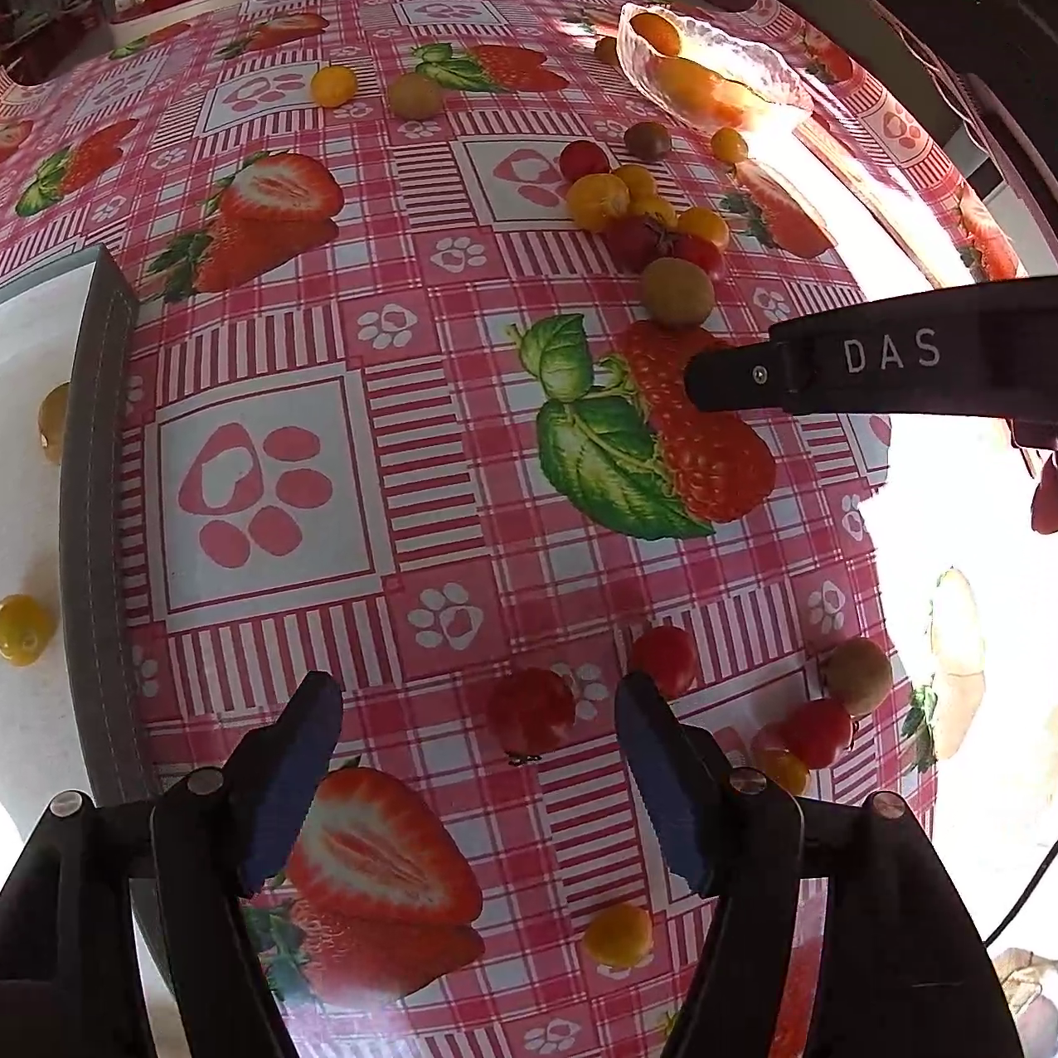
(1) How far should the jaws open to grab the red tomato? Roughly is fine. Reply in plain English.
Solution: Measured across, the red tomato comes to 23 mm.
